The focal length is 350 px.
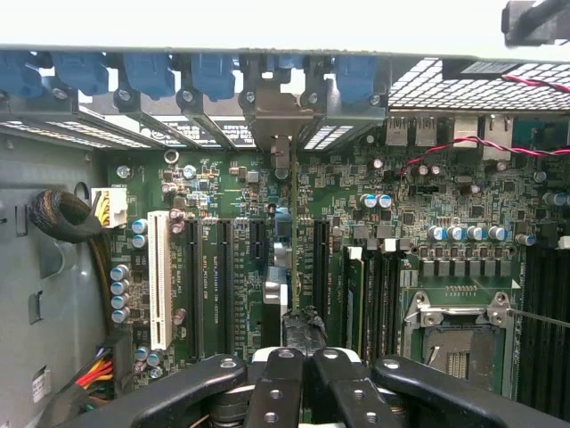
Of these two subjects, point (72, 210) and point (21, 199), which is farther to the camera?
point (72, 210)

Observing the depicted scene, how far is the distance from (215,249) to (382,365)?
0.483ft

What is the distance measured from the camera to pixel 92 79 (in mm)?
104

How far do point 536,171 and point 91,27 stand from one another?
0.854 ft

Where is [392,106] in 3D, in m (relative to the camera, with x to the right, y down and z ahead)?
(0.058, -0.060, 0.187)

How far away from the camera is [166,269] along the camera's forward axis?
0.220m

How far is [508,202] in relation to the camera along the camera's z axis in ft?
0.757

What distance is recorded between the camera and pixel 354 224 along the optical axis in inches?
9.01

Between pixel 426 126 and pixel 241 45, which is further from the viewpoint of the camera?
pixel 426 126

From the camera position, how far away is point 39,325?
17.0 centimetres

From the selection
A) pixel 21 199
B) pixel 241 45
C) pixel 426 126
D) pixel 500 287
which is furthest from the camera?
pixel 500 287

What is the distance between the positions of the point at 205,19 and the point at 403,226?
0.189 m

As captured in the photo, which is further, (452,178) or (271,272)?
(452,178)

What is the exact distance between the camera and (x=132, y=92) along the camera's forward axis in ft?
0.368

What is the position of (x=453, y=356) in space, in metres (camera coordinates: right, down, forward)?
(0.115, 0.094, 0.236)

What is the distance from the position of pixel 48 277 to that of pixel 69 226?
0.112 feet

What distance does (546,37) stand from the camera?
0.075 metres

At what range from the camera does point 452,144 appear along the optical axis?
0.628ft

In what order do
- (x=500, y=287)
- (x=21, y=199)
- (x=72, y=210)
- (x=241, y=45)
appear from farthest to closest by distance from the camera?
(x=500, y=287)
(x=72, y=210)
(x=21, y=199)
(x=241, y=45)

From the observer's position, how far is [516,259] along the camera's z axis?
23.4 centimetres

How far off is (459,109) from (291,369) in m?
0.165

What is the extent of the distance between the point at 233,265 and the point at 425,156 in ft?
0.457

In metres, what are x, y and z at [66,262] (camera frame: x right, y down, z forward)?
(-0.117, 0.024, 0.187)
